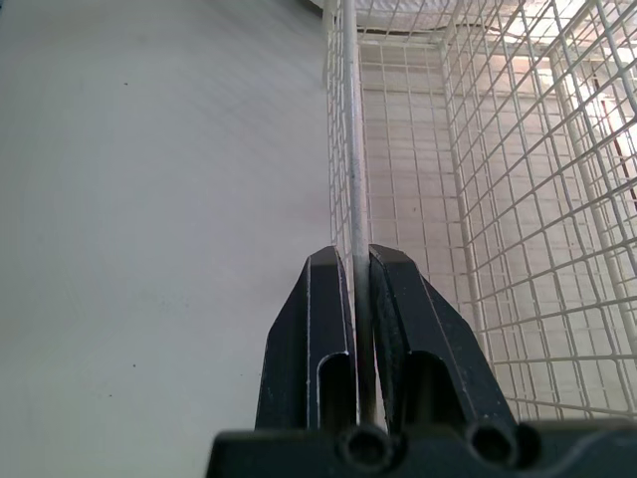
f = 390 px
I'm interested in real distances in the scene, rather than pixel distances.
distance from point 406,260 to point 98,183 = 187 millimeters
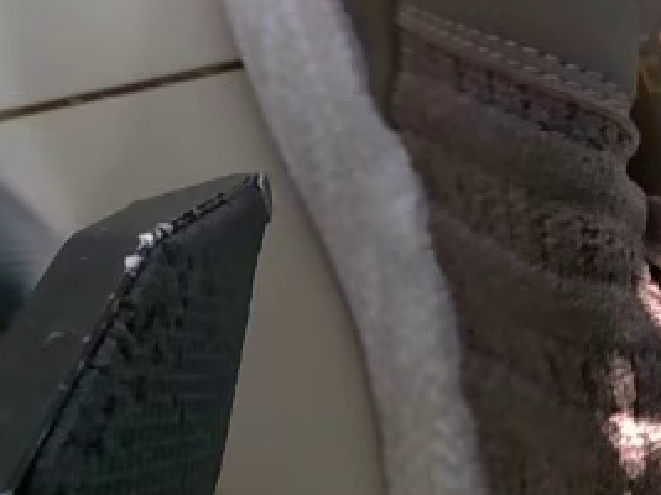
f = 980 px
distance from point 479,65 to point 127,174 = 73 millimeters
